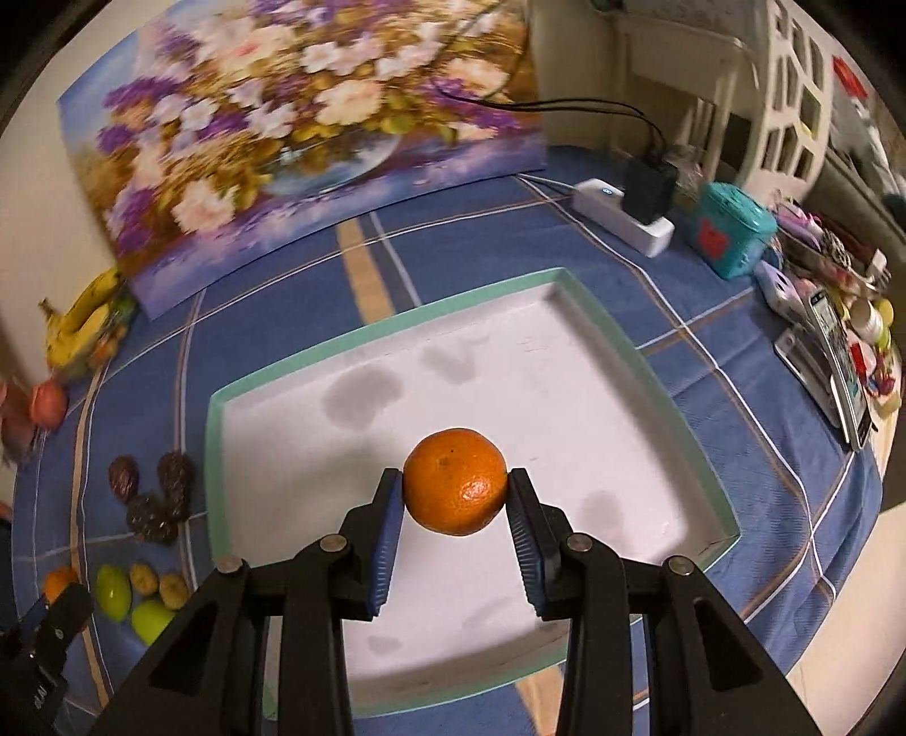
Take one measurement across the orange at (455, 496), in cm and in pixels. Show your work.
Real size ≈ 3.7 cm
Edge pixels: (455, 428), (455, 536)
Apparent size = 536 - 428 = 108 px
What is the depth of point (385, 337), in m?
0.245
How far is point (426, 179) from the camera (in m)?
0.367
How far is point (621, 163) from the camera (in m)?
0.430
